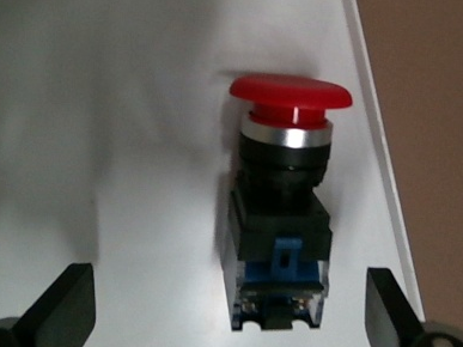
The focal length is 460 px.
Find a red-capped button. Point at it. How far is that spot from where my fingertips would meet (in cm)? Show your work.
Where the fingertips would meet: at (234, 278), depth ≈ 16.4 cm
Red-capped button: at (287, 101), depth ≈ 13.9 cm
Ahead = object depth - fingertip depth = 13.9 - 16.4 = -2.5 cm
Right of the fingertips ≈ 1.8 cm
Down from the fingertips ≈ -6.2 cm
Distance = sqrt(ahead^2 + right^2 + down^2) = sqrt((-2.5)^2 + 1.8^2 + (-6.2)^2) = 6.9 cm
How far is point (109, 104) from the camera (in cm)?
16.5
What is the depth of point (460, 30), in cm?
33.0
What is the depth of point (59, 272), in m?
0.17
